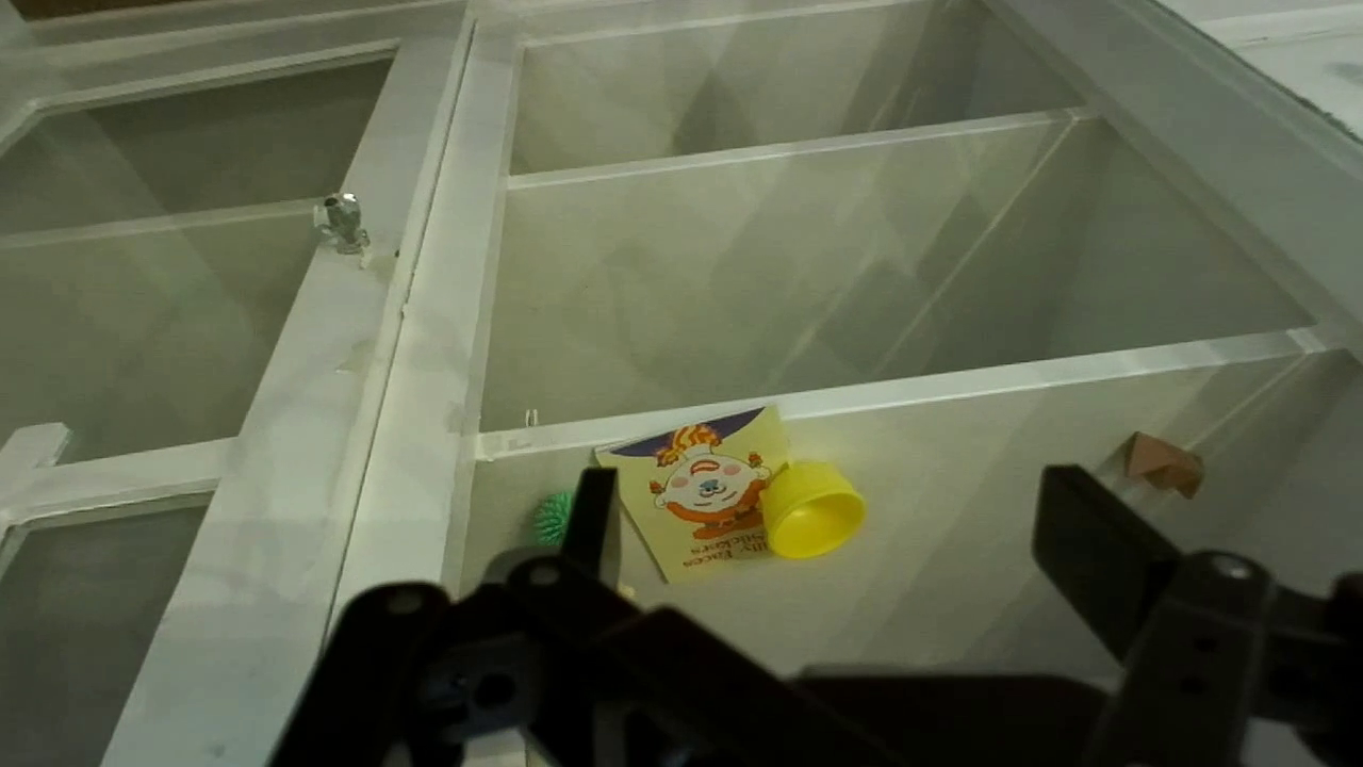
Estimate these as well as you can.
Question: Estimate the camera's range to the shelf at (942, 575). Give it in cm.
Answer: 56.6cm

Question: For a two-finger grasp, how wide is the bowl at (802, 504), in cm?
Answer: 5.9cm

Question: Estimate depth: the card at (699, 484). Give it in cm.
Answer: 45.7cm

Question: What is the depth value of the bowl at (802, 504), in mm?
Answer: 424mm

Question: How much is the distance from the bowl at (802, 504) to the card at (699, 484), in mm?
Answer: 65mm

